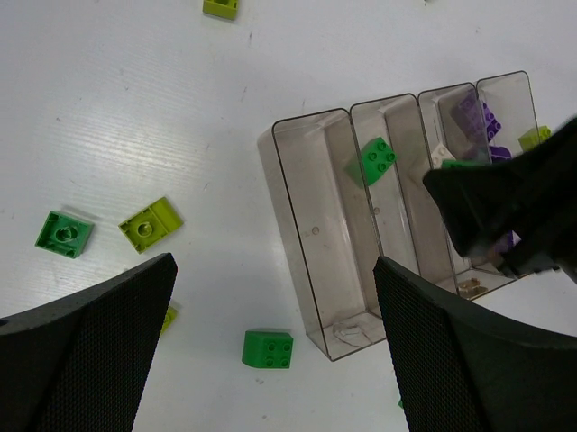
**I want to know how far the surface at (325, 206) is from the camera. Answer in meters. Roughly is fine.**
0.39

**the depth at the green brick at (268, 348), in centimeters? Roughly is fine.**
35

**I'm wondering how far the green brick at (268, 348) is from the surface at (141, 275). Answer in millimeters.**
260

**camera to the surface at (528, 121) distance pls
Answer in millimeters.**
410

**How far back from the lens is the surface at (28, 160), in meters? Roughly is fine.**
0.30

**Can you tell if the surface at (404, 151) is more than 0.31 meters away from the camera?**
Yes.

